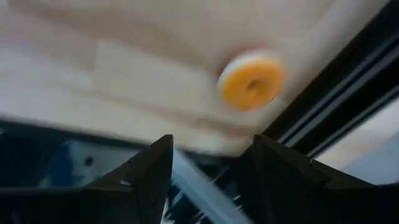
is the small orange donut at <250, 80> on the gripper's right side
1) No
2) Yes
2) Yes
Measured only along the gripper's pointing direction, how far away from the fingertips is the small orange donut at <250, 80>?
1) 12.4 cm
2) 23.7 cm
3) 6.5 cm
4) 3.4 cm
3) 6.5 cm
